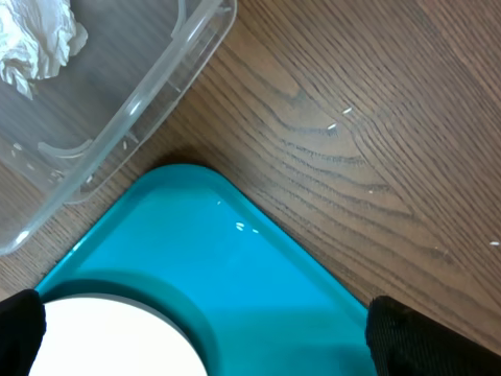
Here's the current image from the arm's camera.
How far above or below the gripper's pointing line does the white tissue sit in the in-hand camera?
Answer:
Shift 6.7 centimetres up to line up.
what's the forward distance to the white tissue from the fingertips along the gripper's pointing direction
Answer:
Something like 13.7 centimetres.
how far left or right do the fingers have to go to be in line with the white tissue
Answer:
That's 10.2 centimetres to the left.
